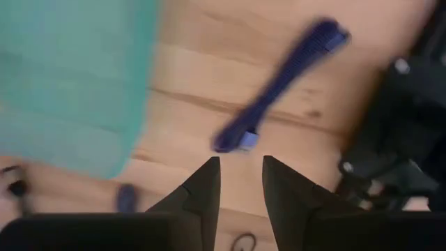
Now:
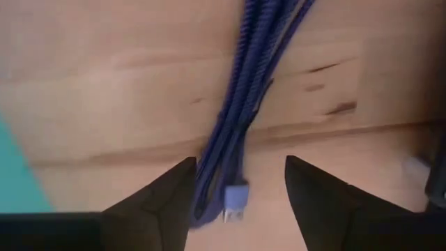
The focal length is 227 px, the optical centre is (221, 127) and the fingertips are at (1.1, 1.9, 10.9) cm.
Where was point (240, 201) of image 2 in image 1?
[252, 141]
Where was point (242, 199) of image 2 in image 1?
[253, 141]
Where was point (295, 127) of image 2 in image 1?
[290, 115]
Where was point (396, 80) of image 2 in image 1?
[342, 110]
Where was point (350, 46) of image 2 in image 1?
[328, 86]
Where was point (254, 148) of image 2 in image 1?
[267, 118]
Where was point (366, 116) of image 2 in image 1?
[325, 123]
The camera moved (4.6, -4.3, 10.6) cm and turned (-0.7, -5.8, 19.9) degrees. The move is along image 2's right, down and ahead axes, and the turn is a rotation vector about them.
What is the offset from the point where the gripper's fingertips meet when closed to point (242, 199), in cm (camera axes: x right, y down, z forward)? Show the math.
In image 1: (253, 141)
Lens distortion: small
With the camera's turn undone = (253, 141) rotated by (0.7, 5.8, -19.9) degrees = (279, 123)
Shift in y = 123 - 199 = -76 px
Pixels from centre = 123 - 127 = -4 px
Depth = (focal length * move down - pixels from centre * move ahead) / shift = (227 * (-4.3) - (-4) * 10.6) / (-76) = (-976.1 - (-42.4)) / (-76) = -933.7 / (-76) = 12.3 cm
Right of the camera = (x - centre x) * depth / focal length = (242 - 221) * 12.3 / 227 = 1.1 cm
Down from the camera = (y - centre y) * depth / focal length = (199 - 127) * 12.3 / 227 = 3.9 cm
Offset = (right, down, depth) - fingertips = (1.1, 3.9, 12.3) - (1.1, 1.9, 10.9) = (0.0, 2.0, 1.4) cm
If I closed now, would that point be between the fingertips? no
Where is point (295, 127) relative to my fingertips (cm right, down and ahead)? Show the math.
In image 1: (290, 115)
Lens distortion: small
With the camera's turn undone = (290, 115) rotated by (0.7, 5.8, -19.9) degrees = (306, 84)
Shift in y = 84 - 127 = -43 px
Pixels from centre = 84 - 127 = -43 px
Depth = (focal length * move down - pixels from centre * move ahead) / shift = (227 * (-4.3) - (-43) * 10.6) / (-43) = (-976.1 - (-455.8)) / (-43) = -520.3 / (-43) = 12.1 cm
Right of the camera = (x - centre x) * depth / focal length = (295 - 221) * 12.1 / 227 = 3.9 cm
Down from the camera = (y - centre y) * depth / focal length = (127 - 127) * 12.1 / 227 = 0.0 cm
Offset = (right, down, depth) - fingertips = (3.9, 0.0, 12.1) - (1.1, 1.9, 10.9) = (2.8, -1.9, 1.2) cm
If I closed now, would that point be between the fingertips? no
